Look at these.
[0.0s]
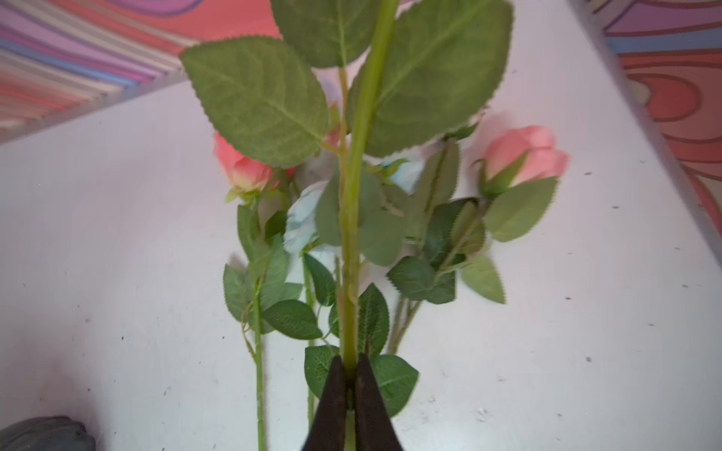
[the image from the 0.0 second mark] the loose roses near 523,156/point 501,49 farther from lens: The loose roses near 523,156
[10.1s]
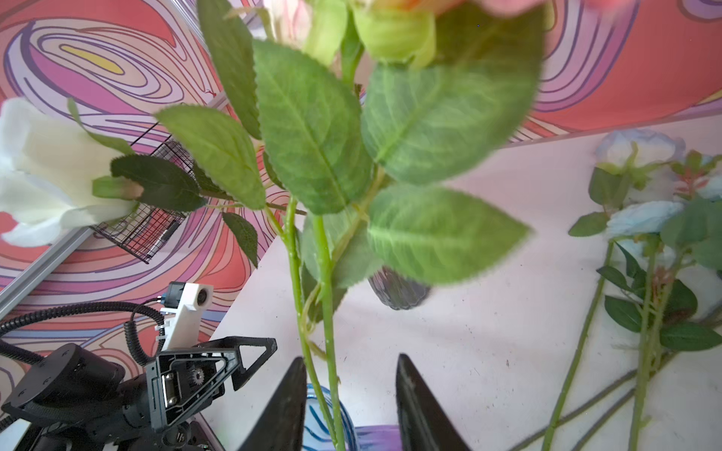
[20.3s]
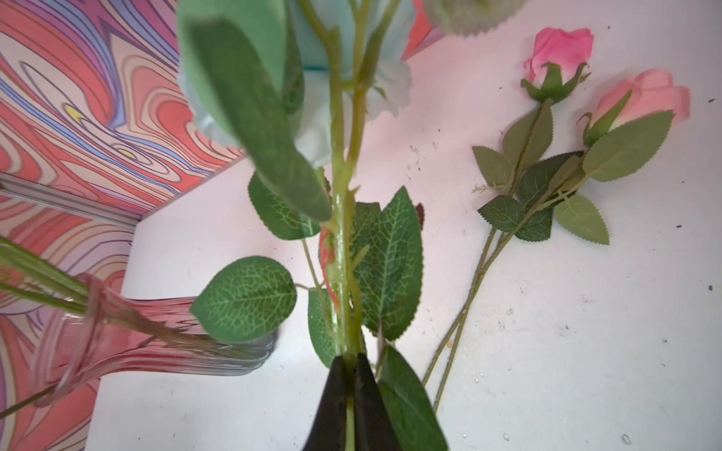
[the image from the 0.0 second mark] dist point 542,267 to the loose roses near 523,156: 9.4 cm
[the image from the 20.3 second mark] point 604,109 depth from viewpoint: 21.6 cm
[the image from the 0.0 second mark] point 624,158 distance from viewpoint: 22.8 cm
